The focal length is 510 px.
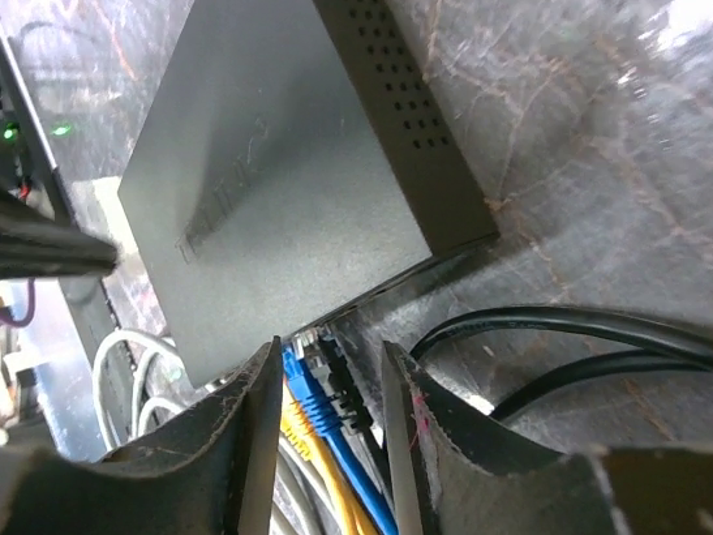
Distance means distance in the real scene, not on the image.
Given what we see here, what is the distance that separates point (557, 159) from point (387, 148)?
0.035m

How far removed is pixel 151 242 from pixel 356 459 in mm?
126

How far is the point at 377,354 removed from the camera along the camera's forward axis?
0.164m

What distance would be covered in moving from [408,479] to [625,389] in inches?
1.98

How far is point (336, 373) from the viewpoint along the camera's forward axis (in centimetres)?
16.2

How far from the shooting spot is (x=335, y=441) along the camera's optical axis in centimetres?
17.1

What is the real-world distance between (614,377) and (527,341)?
2.1cm

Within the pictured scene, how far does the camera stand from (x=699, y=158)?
90mm

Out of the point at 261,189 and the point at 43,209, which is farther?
the point at 43,209

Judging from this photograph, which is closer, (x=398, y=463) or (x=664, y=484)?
(x=664, y=484)

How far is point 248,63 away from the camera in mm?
136

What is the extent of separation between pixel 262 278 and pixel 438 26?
85 millimetres

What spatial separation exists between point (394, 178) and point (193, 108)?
0.087 metres

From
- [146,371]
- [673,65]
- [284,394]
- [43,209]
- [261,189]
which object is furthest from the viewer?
[43,209]

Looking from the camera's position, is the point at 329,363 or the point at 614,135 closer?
the point at 614,135

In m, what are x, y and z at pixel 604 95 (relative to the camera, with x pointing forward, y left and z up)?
(0.099, -0.047, 0.032)

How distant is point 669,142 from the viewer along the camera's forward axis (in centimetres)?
9.3

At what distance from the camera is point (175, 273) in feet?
0.680

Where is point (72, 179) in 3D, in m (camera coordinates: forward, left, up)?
(0.376, 0.213, 0.066)

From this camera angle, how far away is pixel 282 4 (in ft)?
0.397

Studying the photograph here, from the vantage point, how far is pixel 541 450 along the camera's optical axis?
75mm

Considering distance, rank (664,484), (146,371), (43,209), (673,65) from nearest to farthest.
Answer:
(664,484) < (673,65) < (146,371) < (43,209)

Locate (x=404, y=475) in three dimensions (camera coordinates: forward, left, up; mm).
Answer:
(102, -10, -42)
